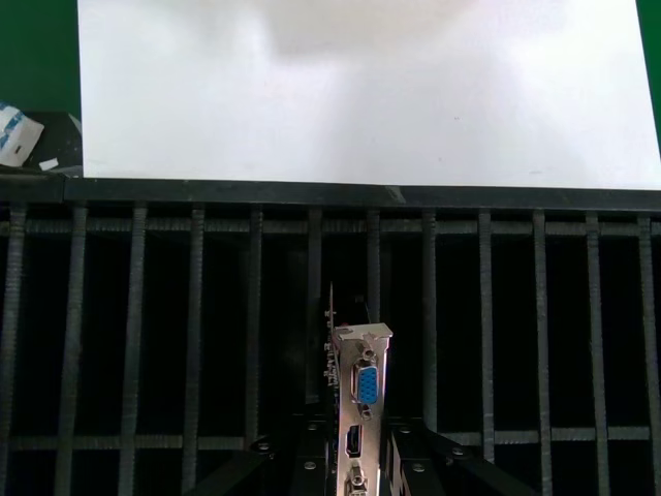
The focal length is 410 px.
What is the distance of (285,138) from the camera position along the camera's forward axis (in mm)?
414

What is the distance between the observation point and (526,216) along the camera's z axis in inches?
11.01

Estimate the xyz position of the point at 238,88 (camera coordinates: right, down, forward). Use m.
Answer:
(-0.098, -0.167, 0.416)

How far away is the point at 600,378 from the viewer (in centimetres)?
27.3

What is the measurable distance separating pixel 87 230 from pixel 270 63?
10.31 inches

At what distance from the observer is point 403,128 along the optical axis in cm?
42.2

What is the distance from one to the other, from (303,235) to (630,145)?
39.1cm

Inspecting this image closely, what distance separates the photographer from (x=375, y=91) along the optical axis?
423mm

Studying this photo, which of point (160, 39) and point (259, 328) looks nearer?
point (259, 328)

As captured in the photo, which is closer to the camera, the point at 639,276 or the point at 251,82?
the point at 639,276

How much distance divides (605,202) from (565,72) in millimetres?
242

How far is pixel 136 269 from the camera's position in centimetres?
25.4

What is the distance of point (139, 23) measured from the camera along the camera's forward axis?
41.6cm

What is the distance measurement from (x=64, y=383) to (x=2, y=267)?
3.50 inches

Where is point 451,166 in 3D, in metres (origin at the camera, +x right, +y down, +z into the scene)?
(0.124, -0.087, 0.421)

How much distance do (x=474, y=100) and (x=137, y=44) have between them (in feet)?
1.170

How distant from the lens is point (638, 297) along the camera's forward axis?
284 mm

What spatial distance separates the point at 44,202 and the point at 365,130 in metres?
0.289

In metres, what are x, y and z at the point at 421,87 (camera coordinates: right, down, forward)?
(0.094, -0.173, 0.427)

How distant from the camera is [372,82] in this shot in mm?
424
